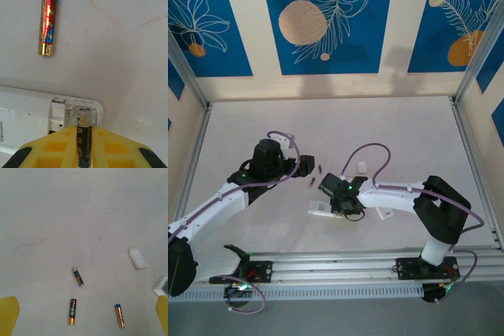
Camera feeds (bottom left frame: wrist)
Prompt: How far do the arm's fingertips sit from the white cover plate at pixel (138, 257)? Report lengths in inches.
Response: 11.5 inches

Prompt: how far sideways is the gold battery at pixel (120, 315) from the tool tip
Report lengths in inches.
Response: right 2.6 inches

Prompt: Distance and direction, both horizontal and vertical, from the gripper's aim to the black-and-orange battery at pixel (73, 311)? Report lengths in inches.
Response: left 0.9 inches, then down 5.0 inches

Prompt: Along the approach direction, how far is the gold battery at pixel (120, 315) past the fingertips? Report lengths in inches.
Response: 4.6 inches

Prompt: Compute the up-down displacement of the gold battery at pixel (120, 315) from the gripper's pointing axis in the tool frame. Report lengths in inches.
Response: down 6.1 inches

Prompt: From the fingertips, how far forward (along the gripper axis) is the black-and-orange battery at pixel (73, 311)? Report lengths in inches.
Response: 4.0 inches

